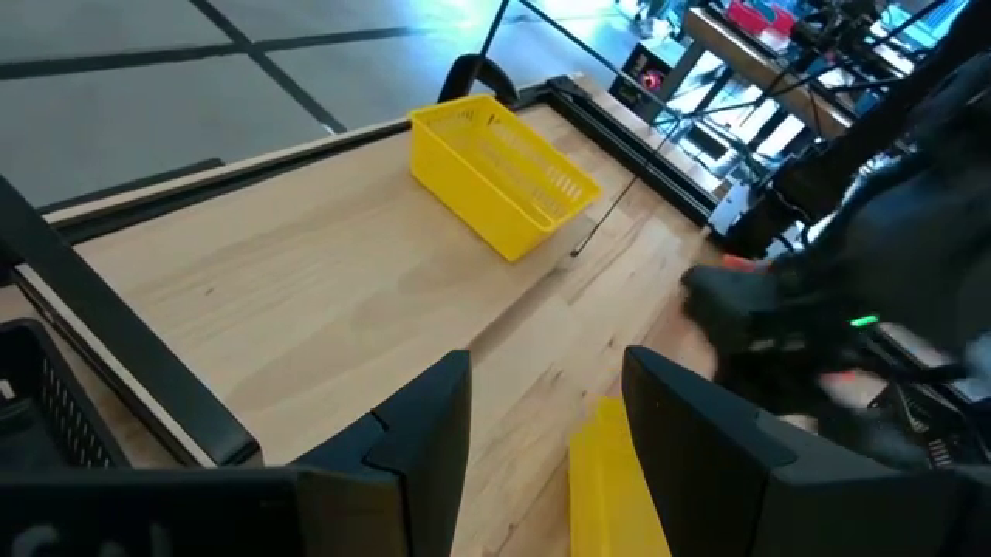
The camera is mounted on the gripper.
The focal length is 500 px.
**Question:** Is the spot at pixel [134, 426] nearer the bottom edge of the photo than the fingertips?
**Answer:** Yes.

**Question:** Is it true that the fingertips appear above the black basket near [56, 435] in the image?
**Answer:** Yes.

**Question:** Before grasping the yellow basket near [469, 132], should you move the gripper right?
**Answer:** No.

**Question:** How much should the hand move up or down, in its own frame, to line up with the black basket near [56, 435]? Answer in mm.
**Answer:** 104 mm down.

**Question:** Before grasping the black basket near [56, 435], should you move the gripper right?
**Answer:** No.

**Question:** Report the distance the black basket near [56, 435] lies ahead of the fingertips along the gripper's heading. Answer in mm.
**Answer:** 115 mm.

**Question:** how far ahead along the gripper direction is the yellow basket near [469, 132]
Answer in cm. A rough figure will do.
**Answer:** 44 cm.

